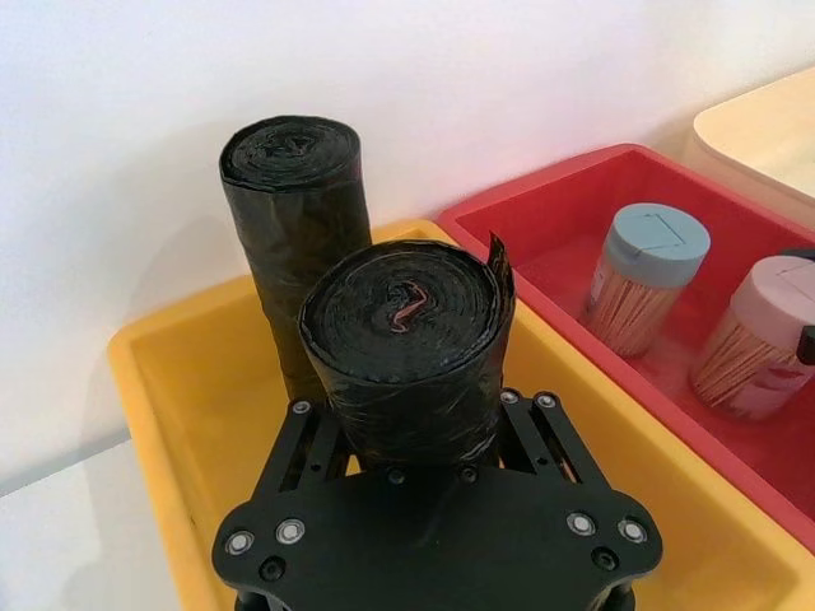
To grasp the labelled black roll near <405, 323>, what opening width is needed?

Best guess: 4.3 centimetres.

